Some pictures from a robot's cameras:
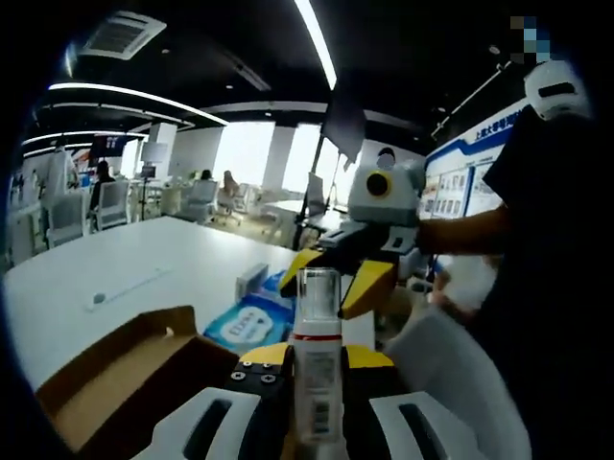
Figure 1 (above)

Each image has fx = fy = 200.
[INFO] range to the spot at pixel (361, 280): 0.121 meters
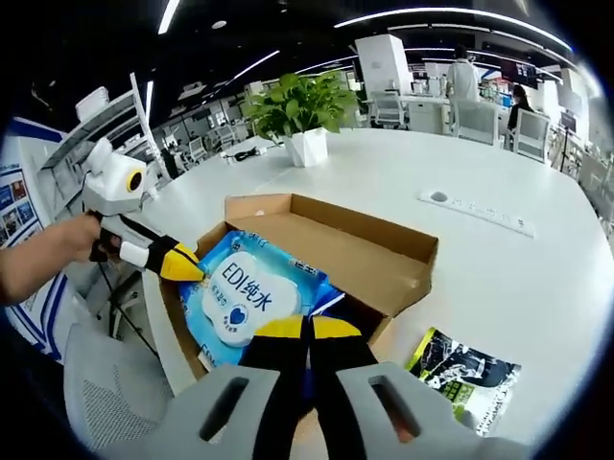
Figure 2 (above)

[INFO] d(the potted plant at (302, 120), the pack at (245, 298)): 0.566 meters
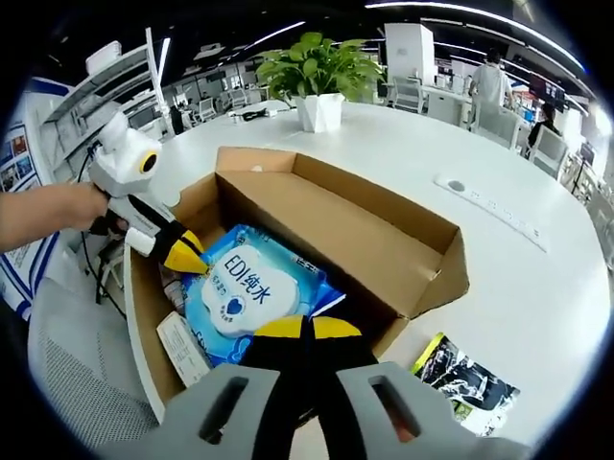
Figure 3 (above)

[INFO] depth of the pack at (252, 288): 0.157 meters
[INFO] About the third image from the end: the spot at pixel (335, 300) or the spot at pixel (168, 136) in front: the spot at pixel (335, 300)
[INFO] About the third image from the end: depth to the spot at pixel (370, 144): 3.871 meters
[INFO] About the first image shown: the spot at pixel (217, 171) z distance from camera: 4.514 meters
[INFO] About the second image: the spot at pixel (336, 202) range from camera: 0.457 meters
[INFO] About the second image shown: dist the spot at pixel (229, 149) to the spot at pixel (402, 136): 1.322 meters
